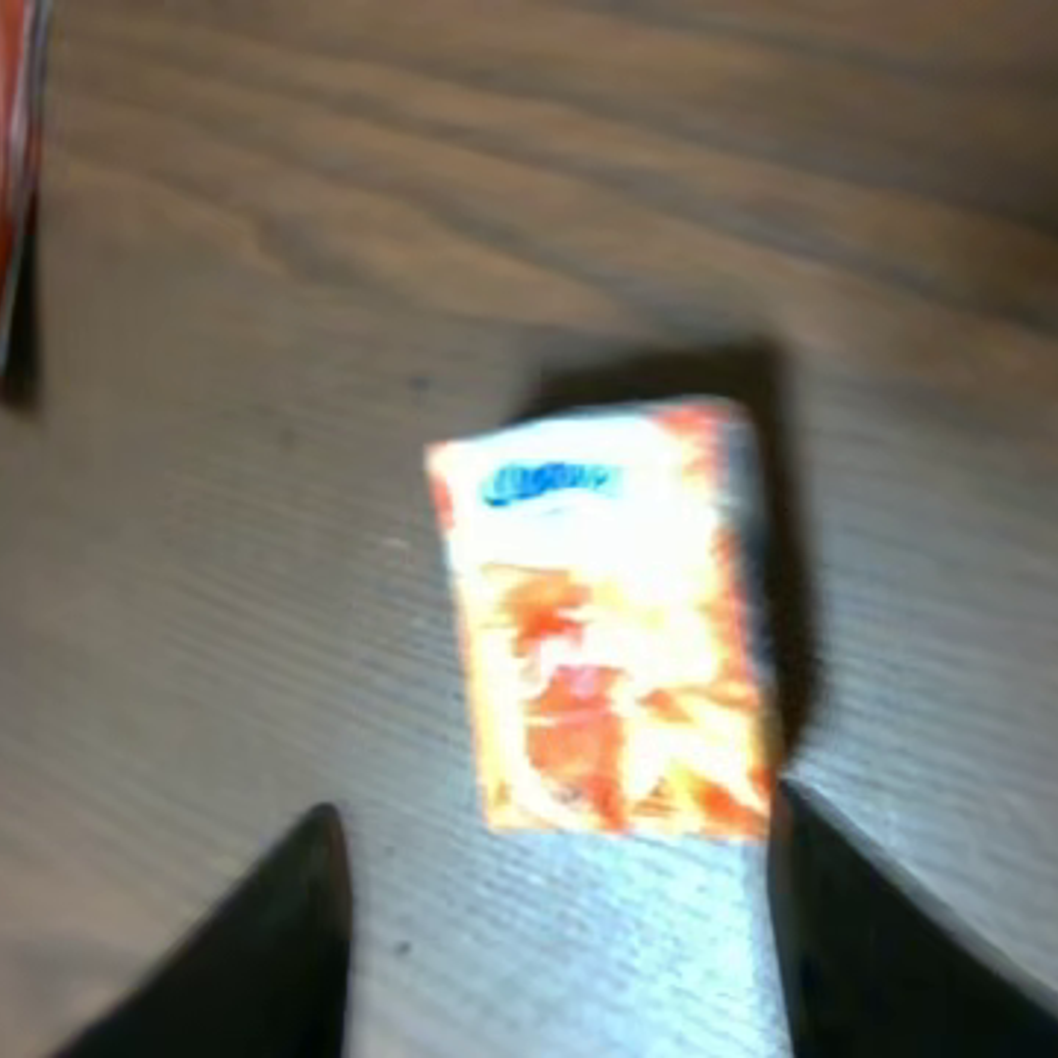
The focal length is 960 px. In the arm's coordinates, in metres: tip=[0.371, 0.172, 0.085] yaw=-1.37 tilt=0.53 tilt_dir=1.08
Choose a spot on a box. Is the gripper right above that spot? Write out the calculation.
Box: pixel (609, 624)
Where the gripper would land: (708, 696)
Offset right in the image ~ -0.017 m
Offset up in the image ~ 0.011 m
Image right, in the arm's axes = (cos(yaw), sin(yaw)) = (cos(-1.37), sin(-1.37)) = (0.199, -0.980)
Image up, in the arm's axes = (-sin(yaw), cos(yaw)) = (0.980, 0.199)
Move = offset right * image right + offset up * image up = -0.017 * (0.199, -0.980) + 0.011 * (0.980, 0.199) = (0.007, 0.019) m
New position = tip + move = (0.371, 0.172) + (0.007, 0.019) = (0.378, 0.191) m
Length of the move = sqrt(0.007**2 + 0.019**2) = 0.02025 m
Lined up (within 0.02 m)? 0.02025 >= 0.02, so no
